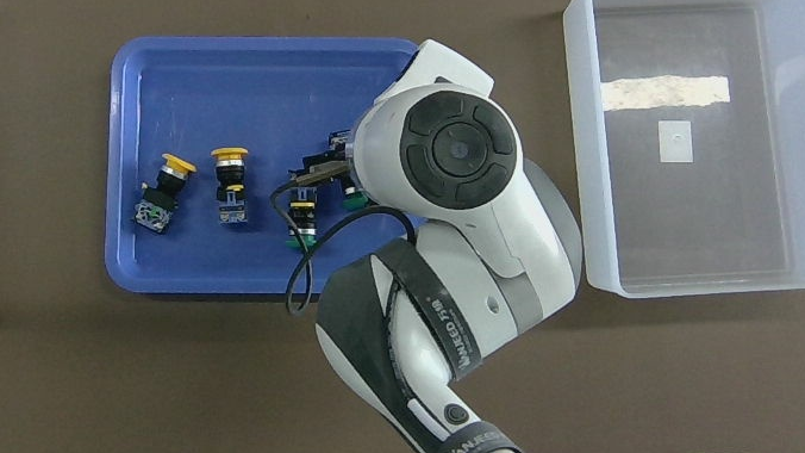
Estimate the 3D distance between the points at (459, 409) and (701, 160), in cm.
55.9
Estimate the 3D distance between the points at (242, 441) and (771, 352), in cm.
56.2
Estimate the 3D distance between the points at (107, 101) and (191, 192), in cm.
13.4
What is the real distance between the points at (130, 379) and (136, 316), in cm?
6.5
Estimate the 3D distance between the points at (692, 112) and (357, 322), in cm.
56.6
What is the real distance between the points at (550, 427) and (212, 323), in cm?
36.9
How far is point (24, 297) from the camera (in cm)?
85.8
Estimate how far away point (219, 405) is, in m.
0.848
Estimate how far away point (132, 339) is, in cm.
85.5
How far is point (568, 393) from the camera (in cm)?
85.2
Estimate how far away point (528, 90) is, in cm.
89.4
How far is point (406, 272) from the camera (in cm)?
51.6
